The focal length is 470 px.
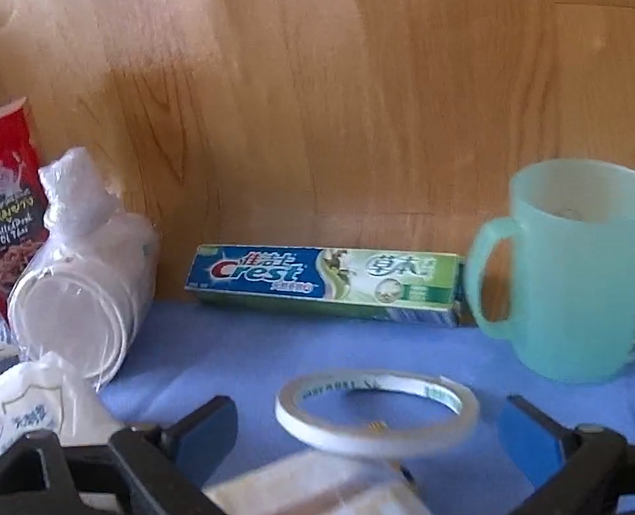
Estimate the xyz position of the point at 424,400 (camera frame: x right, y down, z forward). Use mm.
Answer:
(52, 70, 223)

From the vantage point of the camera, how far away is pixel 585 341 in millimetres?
215

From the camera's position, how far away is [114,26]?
0.363 meters

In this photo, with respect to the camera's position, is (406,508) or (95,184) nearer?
(406,508)

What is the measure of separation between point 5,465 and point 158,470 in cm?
3.1

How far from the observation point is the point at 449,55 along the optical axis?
28.3 cm

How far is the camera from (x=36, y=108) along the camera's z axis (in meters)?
0.439

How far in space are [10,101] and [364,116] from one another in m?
0.415

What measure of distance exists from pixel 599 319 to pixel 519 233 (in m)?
0.062

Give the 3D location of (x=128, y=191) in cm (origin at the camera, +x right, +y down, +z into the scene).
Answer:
(-18.7, -6.6, 44.6)

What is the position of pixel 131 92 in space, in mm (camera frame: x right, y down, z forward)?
(-169, -149, 393)

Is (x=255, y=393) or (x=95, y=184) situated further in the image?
(x=95, y=184)

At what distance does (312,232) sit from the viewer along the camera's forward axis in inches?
15.12

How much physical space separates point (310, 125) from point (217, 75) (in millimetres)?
88

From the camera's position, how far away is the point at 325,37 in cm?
31.0

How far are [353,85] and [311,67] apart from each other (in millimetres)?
34

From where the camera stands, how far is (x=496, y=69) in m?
0.276

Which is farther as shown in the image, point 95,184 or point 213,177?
point 213,177

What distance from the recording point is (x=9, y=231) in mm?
329

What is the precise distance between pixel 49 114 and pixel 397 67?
14.30 inches

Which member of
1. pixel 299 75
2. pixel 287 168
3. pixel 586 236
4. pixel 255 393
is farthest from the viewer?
pixel 287 168

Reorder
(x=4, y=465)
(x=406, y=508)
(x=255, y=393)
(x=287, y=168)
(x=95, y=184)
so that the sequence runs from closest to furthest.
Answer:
(x=4, y=465)
(x=406, y=508)
(x=255, y=393)
(x=95, y=184)
(x=287, y=168)

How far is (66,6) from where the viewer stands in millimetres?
365
